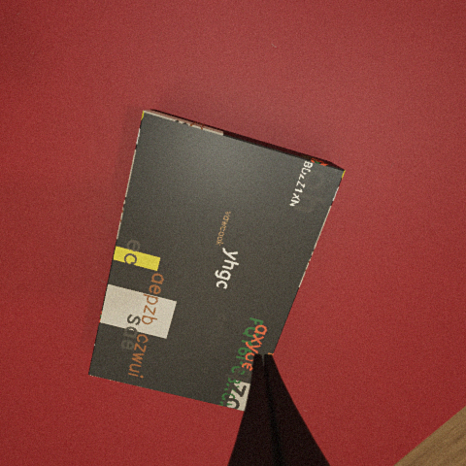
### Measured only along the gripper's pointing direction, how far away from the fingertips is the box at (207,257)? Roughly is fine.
4 in

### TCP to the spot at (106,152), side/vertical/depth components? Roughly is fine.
left 3 in, up 2 in, forward 5 in

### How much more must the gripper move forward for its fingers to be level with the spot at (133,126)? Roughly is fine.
5 in

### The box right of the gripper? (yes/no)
no

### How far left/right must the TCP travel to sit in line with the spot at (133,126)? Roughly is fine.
left 3 in

